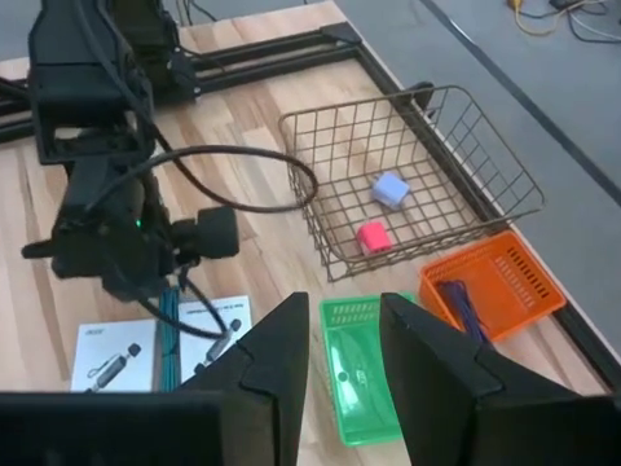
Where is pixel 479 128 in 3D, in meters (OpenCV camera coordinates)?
(0.795, -0.491, 1.988)

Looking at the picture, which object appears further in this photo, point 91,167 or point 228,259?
point 228,259

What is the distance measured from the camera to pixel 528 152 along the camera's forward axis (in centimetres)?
196.2

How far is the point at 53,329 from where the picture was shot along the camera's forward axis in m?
0.483

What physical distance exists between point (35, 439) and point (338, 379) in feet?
1.587

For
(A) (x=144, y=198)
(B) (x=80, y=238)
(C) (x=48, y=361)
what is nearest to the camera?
(B) (x=80, y=238)

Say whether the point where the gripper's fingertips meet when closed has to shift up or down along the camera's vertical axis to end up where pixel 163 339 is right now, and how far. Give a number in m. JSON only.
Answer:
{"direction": "down", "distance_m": 0.103}

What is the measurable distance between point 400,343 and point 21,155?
69.1cm

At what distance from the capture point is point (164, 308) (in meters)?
0.496

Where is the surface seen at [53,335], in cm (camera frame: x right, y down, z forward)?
(-29.7, 11.9, 47.9)

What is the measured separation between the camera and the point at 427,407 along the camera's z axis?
0.075 metres

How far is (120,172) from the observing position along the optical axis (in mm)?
321

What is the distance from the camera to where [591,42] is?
248.6cm

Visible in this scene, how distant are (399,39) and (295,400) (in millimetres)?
2503

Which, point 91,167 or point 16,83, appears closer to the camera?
point 91,167

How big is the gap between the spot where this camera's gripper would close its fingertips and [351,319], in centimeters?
41.7

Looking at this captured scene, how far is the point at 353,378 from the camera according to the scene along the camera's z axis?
0.494 m

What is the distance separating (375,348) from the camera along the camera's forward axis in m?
0.515

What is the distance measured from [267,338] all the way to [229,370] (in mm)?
13

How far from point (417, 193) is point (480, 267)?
0.477 ft

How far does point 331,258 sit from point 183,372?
9.31 inches

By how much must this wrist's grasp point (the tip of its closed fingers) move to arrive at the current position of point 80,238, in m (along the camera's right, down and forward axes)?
(-0.175, -0.015, 0.191)

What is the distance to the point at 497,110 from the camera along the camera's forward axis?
2086 mm

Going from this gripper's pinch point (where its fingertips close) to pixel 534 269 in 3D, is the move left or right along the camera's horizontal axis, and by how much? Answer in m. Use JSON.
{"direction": "right", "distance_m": 0.283}

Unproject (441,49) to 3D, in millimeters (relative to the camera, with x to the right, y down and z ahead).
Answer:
(709, -989, 2275)

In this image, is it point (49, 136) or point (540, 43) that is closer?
point (49, 136)

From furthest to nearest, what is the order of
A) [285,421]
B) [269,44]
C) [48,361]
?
1. [269,44]
2. [48,361]
3. [285,421]
